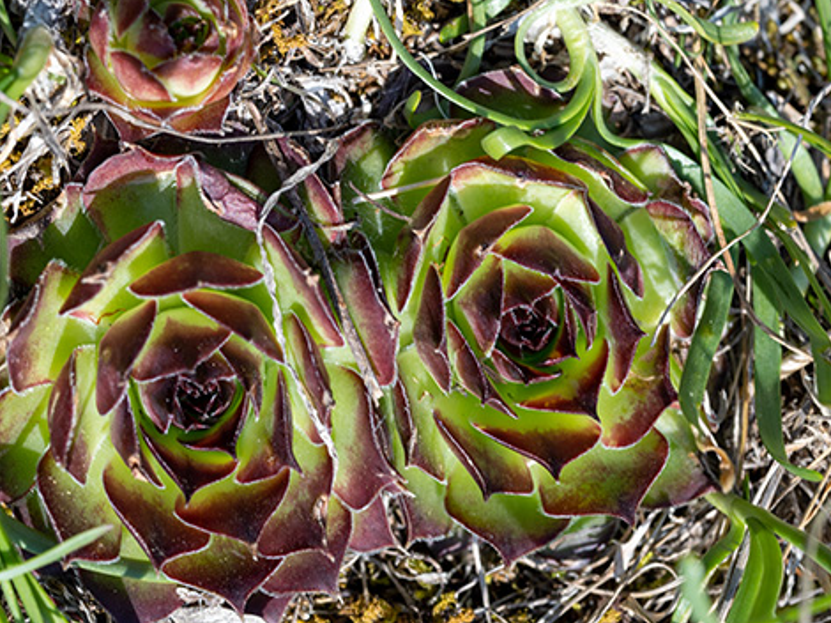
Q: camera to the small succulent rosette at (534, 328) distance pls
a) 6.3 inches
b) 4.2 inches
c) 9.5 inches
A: a
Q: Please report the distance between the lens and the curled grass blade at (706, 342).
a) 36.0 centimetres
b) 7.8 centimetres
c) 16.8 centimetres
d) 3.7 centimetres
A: c
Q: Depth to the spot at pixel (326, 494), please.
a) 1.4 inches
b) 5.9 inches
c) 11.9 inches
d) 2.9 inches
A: b
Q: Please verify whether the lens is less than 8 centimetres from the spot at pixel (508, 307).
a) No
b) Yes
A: a
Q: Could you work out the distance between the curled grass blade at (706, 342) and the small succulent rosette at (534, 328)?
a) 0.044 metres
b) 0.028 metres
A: b
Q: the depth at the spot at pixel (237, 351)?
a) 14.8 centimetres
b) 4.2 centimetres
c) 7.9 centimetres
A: a
